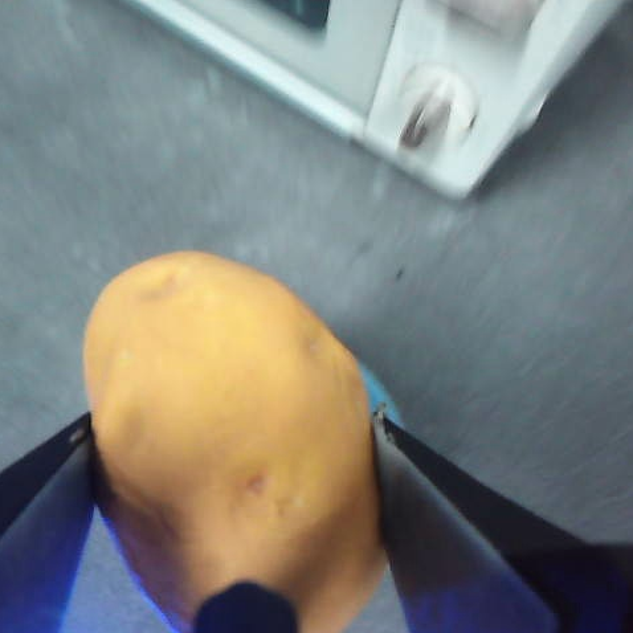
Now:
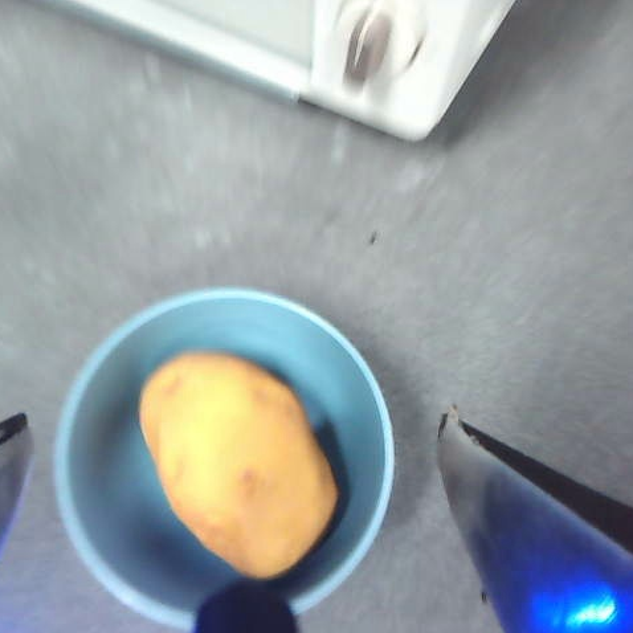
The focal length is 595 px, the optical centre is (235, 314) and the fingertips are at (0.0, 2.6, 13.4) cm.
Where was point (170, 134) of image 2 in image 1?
[223, 146]
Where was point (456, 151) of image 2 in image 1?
[486, 203]
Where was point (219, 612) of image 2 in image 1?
[223, 614]
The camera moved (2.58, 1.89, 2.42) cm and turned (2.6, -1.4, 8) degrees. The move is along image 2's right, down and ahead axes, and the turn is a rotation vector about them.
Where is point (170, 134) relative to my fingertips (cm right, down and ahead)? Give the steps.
In image 1: (223, 146)
Lens distortion: small
Corrected for the turn = (223, 146) rotated by (-2.6, 1.4, -8) degrees = (216, 177)
Parallax in x = 216 - 170 = 46 px
Pixels from centre = 216 - 235 = -19 px
Depth = (focal length · move right - pixels from centre · move ahead) / parallax = (595 · 2.58 - (-19) · 2.42) / 46 = (1535.1 - (-45.98)) / 46 = 1581.08 / 46 = 34.4 cm
Right of the camera = (x - centre x) · depth / focal length = (170 - 235) · 34.4 / 595 = -3.8 cm
Down from the camera = (y - centre y) · depth / focal length = (134 - 314) · 34.4 / 595 = -10.4 cm
Offset = (right, down, depth) - fingertips = (-3.8, -10.4, 34.4) - (0.0, 2.6, 13.4) = (-3.8, -13.0, 21.0) cm
Would closing now pinch that exact spot? no
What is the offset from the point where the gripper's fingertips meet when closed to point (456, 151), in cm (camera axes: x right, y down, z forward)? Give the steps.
In image 1: (486, 203)
Lens distortion: small
Corrected for the turn = (486, 203) rotated by (-2.6, 1.4, -8) degrees = (485, 195)
Parallax in y = 195 - 151 = 44 px
Pixels from centre = 195 - 314 = -119 px
Depth = (focal length · move down - pixels from centre · move ahead) / parallax = (595 · 1.89 - (-119) · 2.42) / 44 = (1124.55 - (-287.98)) / 44 = 1412.53 / 44 = 32.1 cm
Right of the camera = (x - centre x) · depth / focal length = (456 - 235) · 32.1 / 595 = 11.9 cm
Down from the camera = (y - centre y) · depth / focal length = (151 - 314) · 32.1 / 595 = -8.8 cm
Offset = (right, down, depth) - fingertips = (11.9, -8.8, 32.1) - (0.0, 2.6, 13.4) = (11.9, -11.4, 18.7) cm
Would closing now pinch that exact spot? no
